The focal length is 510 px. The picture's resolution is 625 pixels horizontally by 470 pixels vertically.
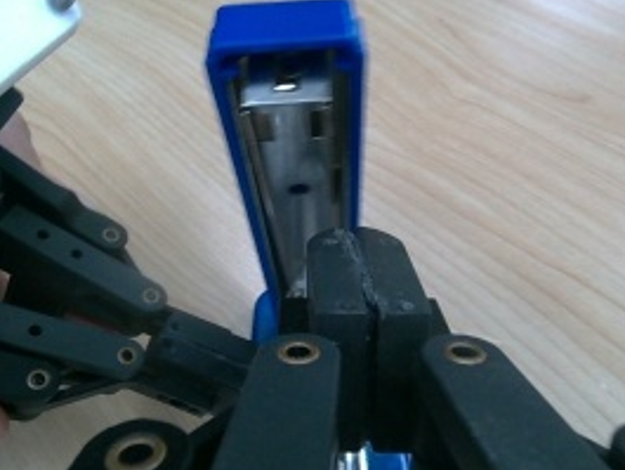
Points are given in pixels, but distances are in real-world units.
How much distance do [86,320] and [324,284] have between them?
9.9 cm

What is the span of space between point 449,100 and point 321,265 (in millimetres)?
203

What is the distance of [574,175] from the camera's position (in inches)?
9.23

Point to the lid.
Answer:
(288, 140)

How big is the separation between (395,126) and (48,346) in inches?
7.43

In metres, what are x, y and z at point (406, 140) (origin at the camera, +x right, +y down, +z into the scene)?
(0.046, -0.046, 0.252)

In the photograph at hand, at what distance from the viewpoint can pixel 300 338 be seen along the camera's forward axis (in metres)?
0.074

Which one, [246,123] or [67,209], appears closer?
[246,123]

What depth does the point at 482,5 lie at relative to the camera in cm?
31.3

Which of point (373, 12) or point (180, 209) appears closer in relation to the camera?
point (180, 209)

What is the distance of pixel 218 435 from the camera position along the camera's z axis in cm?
6.2

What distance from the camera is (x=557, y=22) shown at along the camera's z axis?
30.1 cm

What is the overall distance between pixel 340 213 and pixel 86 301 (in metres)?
0.085

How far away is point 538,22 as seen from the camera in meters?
0.301

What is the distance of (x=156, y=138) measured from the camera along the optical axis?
0.260 meters

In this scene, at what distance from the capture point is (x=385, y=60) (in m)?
0.288

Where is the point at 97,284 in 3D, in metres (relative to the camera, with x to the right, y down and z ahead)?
(-0.059, 0.014, 0.141)

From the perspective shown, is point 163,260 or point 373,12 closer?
point 163,260
